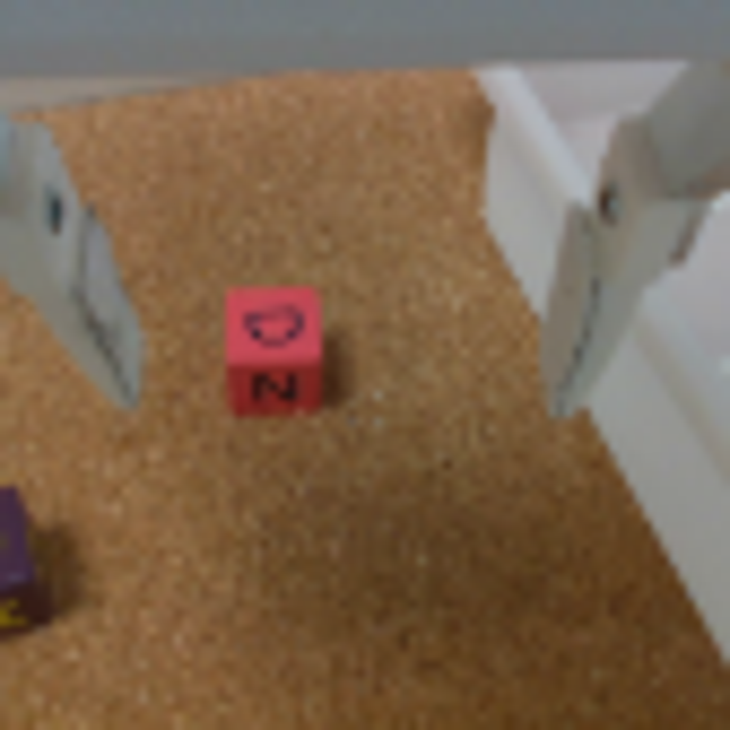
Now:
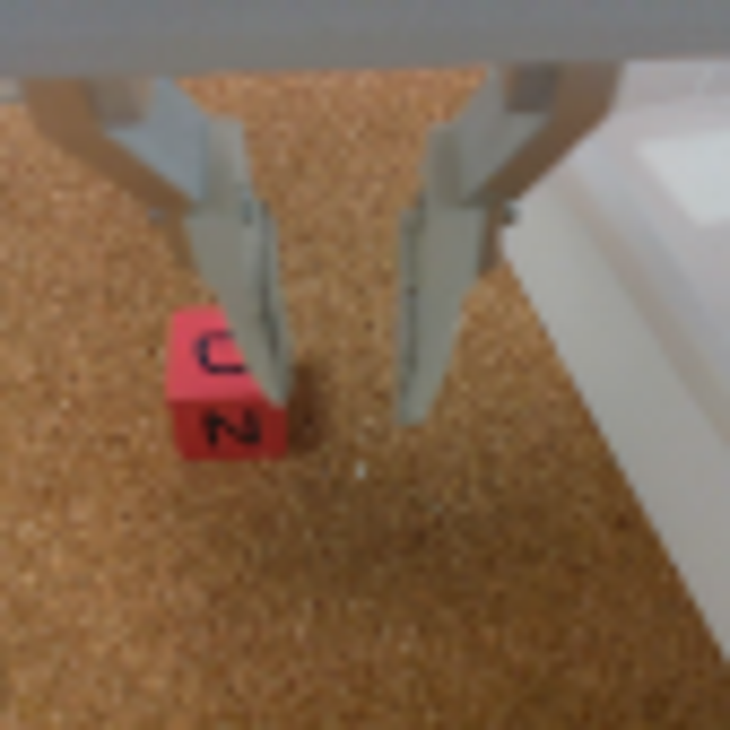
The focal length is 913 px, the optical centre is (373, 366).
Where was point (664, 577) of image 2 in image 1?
[629, 511]
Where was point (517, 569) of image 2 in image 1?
[509, 501]
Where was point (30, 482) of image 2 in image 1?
[110, 431]
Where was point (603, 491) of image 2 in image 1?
[579, 438]
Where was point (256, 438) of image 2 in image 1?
[293, 395]
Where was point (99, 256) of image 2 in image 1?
[151, 241]
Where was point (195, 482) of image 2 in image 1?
[244, 432]
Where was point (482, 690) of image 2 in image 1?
[482, 594]
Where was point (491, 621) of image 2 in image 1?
[488, 541]
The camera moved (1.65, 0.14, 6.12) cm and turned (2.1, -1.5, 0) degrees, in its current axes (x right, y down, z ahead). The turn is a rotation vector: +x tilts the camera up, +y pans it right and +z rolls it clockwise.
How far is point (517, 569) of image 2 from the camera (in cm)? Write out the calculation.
Same point in image 1: (509, 501)
Lens distortion: small
Corrected for the turn = (509, 501) rotated by (-2.1, 1.5, 0) degrees = (534, 536)
Disparity in y = 536 - 569 = -33 px
Pixels from centre = 536 - 366 = 170 px
Depth = (focal length * move down - pixels from centre * move ahead) / disparity = (913 * 0.14 - 170 * 6.12) / (-33) = (127.82 - 1040.4) / (-33) = -912.58 / (-33) = 27.7 cm
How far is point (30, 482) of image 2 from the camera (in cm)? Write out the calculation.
Same point in image 1: (110, 431)
Lens distortion: small
Corrected for the turn = (110, 431) rotated by (-2.1, 1.5, 0) degrees = (135, 464)
Disparity in x = 135 - 30 = 105 px
Pixels from centre = 135 - 373 = -238 px
Depth = (focal length * move right - pixels from centre * move ahead) / disparity = (913 * 1.65 - (-238) * 6.12) / 105 = (1506.45 - (-1456.56)) / 105 = 2963.01 / 105 = 28.2 cm
